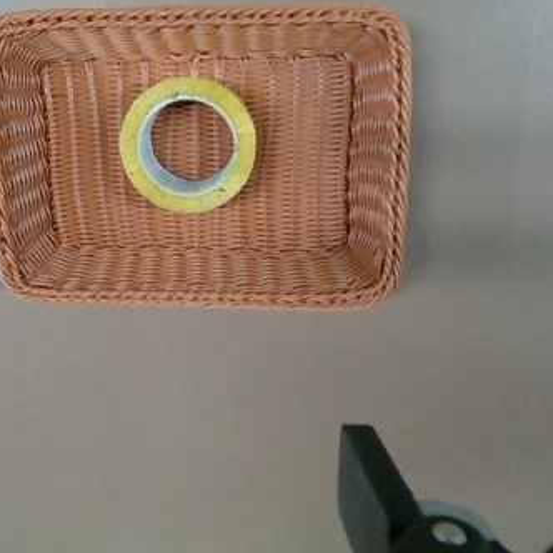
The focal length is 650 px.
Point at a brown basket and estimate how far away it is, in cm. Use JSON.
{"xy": [310, 237], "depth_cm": 58.8}
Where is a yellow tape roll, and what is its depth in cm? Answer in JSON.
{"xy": [180, 195], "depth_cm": 54.6}
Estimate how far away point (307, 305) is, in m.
0.546
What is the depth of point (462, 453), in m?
0.622
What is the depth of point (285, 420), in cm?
63.1
